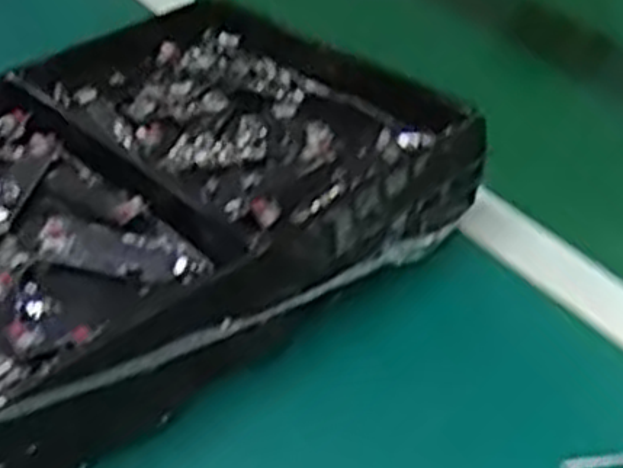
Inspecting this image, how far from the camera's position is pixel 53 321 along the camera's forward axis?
0.556 meters

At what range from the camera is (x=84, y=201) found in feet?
2.121

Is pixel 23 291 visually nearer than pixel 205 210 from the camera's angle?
Yes

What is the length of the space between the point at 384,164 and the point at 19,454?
29.0 cm

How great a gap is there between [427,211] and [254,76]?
18.3cm

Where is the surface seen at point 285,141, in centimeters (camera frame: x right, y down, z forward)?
(-1.7, -5.9, 68.6)

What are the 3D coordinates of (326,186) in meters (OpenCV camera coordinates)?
(0.009, -0.028, 0.645)

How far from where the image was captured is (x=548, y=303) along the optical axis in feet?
2.268

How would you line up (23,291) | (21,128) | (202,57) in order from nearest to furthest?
1. (23,291)
2. (21,128)
3. (202,57)

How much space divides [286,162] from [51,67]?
0.190 meters

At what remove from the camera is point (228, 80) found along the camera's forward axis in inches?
30.33

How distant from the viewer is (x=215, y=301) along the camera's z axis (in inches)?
22.04

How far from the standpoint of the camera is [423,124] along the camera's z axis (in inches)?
27.20

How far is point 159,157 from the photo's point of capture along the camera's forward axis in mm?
692

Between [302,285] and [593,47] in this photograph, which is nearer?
[302,285]

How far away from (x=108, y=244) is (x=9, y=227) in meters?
0.061

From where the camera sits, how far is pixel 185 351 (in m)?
0.555

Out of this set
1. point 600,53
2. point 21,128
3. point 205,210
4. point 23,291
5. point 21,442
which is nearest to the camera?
point 21,442

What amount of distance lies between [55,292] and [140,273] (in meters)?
0.048

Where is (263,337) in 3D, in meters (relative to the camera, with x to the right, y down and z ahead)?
(-0.027, 0.057, 0.592)

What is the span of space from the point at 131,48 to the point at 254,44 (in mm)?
97

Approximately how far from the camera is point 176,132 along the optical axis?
2.328 feet

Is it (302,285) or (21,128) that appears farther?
(21,128)
